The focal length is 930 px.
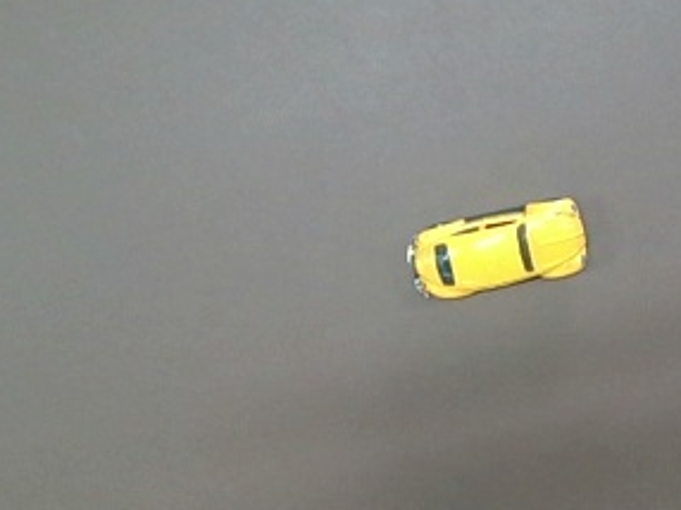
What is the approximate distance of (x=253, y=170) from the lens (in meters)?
0.595

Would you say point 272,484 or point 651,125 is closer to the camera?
point 651,125

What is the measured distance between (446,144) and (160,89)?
182 mm

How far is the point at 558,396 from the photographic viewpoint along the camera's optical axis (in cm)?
58.1

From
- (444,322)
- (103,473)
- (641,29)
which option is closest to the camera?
(641,29)

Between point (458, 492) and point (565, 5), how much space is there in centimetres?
31.7

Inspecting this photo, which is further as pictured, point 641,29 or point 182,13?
point 182,13

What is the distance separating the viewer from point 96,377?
2.072 feet

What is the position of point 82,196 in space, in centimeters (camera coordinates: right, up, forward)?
(-16.2, 3.7, 61.6)

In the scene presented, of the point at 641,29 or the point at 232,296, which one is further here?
the point at 232,296

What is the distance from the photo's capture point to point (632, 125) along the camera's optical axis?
1.808ft

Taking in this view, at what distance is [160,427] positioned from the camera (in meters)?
0.629

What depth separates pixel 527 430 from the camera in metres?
0.587

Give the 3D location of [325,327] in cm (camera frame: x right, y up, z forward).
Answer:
(-0.8, -4.7, 60.1)

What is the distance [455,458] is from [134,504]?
21.9 centimetres

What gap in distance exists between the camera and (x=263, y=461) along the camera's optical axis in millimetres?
620

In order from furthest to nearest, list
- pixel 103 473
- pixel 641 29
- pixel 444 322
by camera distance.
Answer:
pixel 103 473, pixel 444 322, pixel 641 29

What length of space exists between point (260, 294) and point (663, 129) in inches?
10.78

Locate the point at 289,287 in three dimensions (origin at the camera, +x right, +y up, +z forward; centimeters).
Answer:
(-3.1, -2.1, 60.1)

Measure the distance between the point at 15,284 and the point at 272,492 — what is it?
21.5cm

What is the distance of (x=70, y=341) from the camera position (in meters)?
0.631

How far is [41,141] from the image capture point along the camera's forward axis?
61.6cm

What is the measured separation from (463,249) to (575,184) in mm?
85
